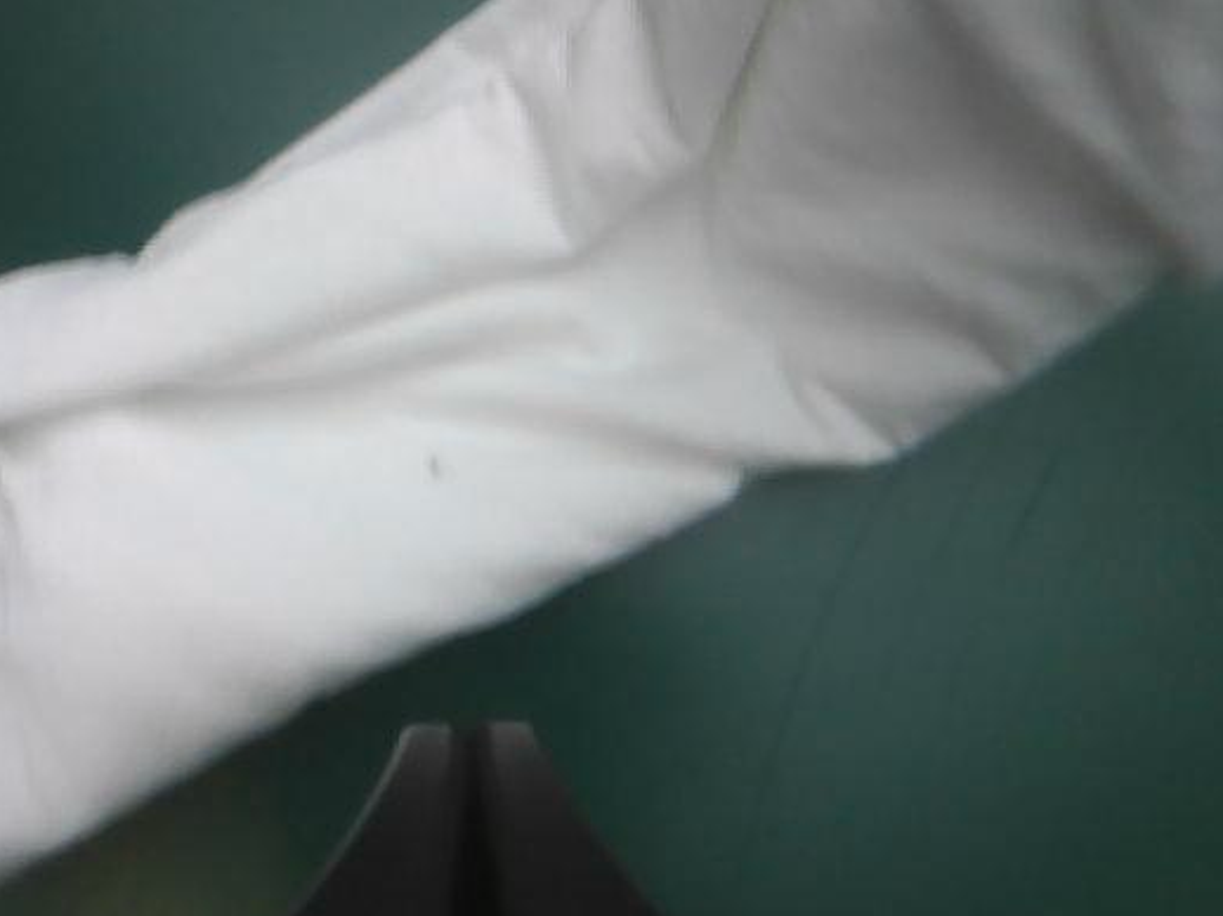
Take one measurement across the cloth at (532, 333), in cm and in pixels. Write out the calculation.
Real size ≈ 12.5 cm
Edges: (408, 64), (632, 549)
Apparent size = √((632 - 408)² + (549 - 64)²) = 534 px
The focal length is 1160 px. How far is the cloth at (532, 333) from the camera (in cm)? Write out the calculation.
Depth = focal length · real size / apparent size = 1160 · 12.5 / 534 = 27.2 cm
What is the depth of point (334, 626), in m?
0.259
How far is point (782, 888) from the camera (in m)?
0.269
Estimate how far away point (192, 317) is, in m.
0.259
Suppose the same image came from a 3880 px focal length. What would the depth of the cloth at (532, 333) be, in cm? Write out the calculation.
Depth = focal length · real size / apparent size = 3880 · 12.5 / 534 = 90.8 cm
